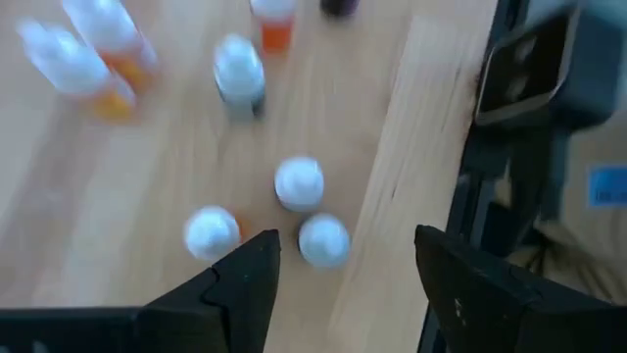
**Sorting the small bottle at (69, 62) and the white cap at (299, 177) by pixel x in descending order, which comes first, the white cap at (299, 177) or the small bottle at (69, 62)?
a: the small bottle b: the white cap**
b

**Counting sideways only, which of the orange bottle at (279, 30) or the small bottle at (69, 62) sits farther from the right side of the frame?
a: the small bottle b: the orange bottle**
a

